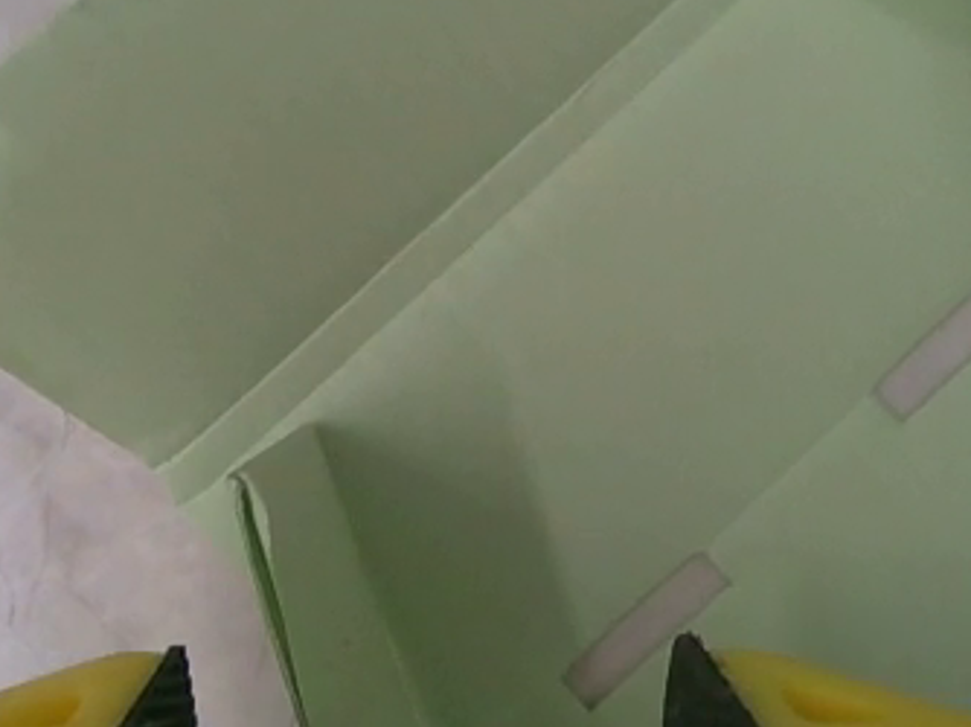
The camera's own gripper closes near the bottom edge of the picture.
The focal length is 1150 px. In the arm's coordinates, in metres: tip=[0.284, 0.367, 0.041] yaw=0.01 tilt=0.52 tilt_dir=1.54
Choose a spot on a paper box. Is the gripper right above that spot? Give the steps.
Paper box: at (777, 280)
Where the gripper would land: (425, 632)
Offset right in the picture ≈ 0.038 m
Offset up in the picture ≈ 0.037 m
Picture right, in the arm's axes = (cos(yaw), sin(yaw)) = (cos(0.01), sin(0.01)) = (1.000, 0.010)
Picture up, in the arm's axes = (-sin(yaw), cos(yaw)) = (-0.010, 1.000)
Move = offset right × picture right + offset up × picture up = 0.038 × (1.000, 0.010) + 0.037 × (-0.010, 1.000) = (0.038, 0.037) m
Goal = tip + move = (0.284, 0.367) + (0.038, 0.037) = (0.322, 0.404) m
Length of the move = √(0.038² + 0.037²) = 0.053 m
Lined up (within 0.02 m)? 0.053 ≥ 0.02, so no
